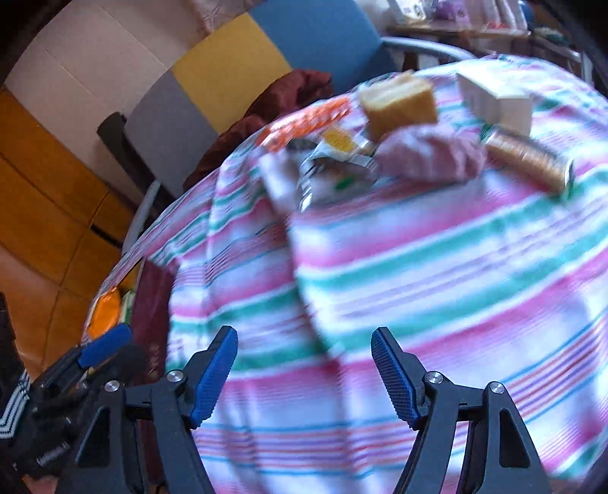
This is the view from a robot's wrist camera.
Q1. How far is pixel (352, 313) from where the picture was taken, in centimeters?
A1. About 14.5 centimeters.

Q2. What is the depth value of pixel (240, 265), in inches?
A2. About 8.6 inches.

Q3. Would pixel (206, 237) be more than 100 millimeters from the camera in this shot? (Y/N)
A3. Y.

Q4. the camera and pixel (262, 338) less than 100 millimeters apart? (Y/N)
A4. N.

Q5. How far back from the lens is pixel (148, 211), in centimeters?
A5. About 77.6 centimeters.

